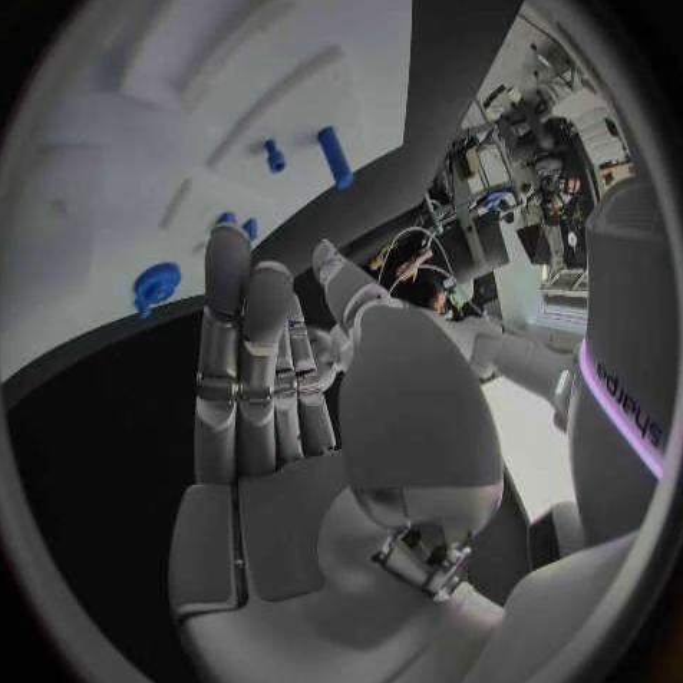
Question: Quick one: the spot at x=379, y=241 nearer the lens than the spot at x=191, y=270?
Answer: no

Question: What is the distance between the blue peg located at x=335, y=157 and the spot at x=468, y=227, measured point to point in millimetres? Tell me briefly.
Answer: roughly 1203 mm

Question: Depth reading at the spot at x=468, y=227 in millimetres? Answer in a sentence.
Answer: It's roughly 944 mm from the lens.

Question: Find the depth of the blue peg located at x=335, y=157. Use millimetres. Tell me briefly.
Answer: Around 128 mm.

Question: What is the depth value of the spot at x=497, y=207 in millimetres? Tell me briefly.
Answer: 1019 mm.

